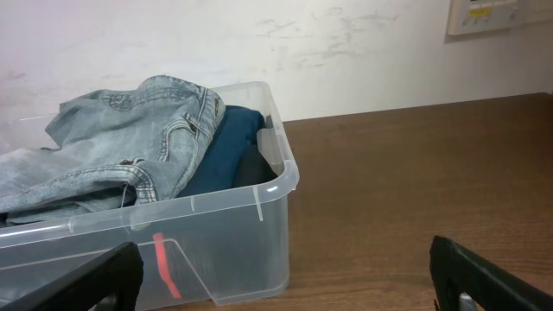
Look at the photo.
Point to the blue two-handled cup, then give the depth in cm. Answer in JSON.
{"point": null, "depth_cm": null}
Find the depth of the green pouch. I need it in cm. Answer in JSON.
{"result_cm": null}
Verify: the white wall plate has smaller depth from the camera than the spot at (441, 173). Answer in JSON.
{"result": false}
